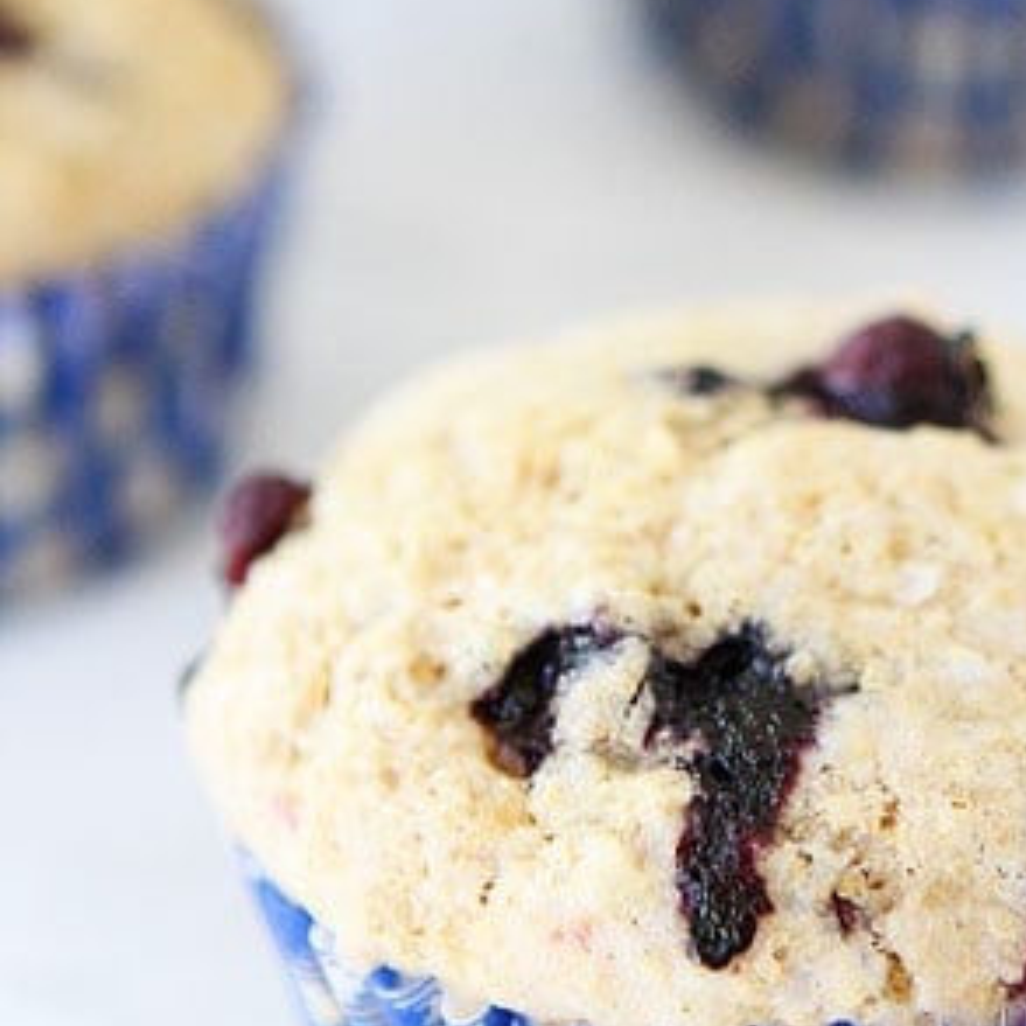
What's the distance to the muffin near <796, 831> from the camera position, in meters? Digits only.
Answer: 0.299
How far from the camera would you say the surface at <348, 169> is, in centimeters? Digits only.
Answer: 44.6
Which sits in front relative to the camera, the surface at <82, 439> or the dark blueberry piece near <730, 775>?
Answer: dark blueberry piece near <730, 775>
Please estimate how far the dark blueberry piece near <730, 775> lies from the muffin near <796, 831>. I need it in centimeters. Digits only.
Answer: 0.5
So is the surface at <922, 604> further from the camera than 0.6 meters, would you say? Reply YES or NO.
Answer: NO.
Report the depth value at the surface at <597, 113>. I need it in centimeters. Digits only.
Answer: 45.6
